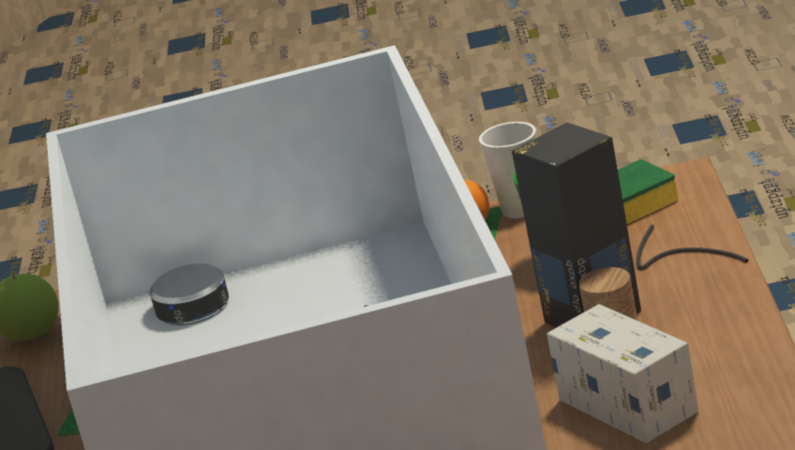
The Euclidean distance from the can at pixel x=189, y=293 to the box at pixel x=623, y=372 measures 0.6 m.
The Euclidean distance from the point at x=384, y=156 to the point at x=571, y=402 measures 0.5 m.
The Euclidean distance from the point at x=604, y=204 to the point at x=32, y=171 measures 2.9 m.
